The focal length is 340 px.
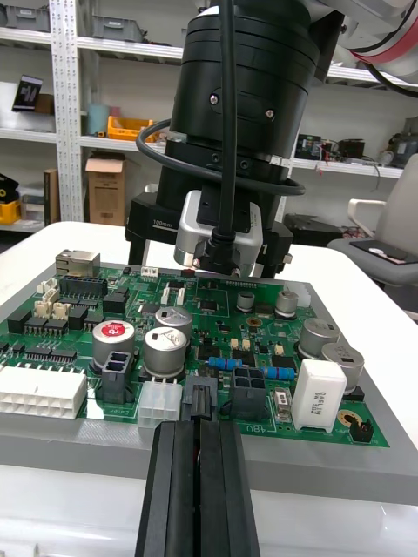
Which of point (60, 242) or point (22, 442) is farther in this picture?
point (60, 242)

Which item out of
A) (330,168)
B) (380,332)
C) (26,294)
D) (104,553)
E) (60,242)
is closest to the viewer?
(104,553)

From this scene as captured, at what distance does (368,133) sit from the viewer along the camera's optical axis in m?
2.53

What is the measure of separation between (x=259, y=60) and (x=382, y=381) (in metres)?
0.37

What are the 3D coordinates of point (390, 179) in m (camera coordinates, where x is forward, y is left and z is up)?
(2.527, -1.375, 0.729)

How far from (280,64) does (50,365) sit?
0.637ft

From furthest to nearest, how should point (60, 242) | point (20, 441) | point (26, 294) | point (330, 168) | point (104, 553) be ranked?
point (330, 168)
point (60, 242)
point (26, 294)
point (104, 553)
point (20, 441)

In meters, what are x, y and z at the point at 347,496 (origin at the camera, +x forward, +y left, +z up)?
(0.110, -0.046, -0.071)

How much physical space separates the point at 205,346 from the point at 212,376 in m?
0.02

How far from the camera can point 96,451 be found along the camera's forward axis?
109 millimetres

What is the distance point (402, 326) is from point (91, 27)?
96.87 inches

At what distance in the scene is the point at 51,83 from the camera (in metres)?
2.29

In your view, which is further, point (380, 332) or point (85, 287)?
point (380, 332)

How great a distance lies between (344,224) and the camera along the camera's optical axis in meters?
2.69

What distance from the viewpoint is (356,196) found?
2.60m

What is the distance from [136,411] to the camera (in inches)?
4.87

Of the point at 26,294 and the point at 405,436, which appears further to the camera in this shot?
the point at 26,294

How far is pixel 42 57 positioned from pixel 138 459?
2.81 m

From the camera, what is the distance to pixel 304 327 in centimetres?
16.3

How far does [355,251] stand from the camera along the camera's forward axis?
1766 millimetres

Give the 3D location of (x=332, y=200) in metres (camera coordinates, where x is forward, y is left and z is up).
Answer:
(2.613, -0.967, 0.589)

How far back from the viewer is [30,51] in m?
2.22

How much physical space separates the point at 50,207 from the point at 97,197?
31.4 cm
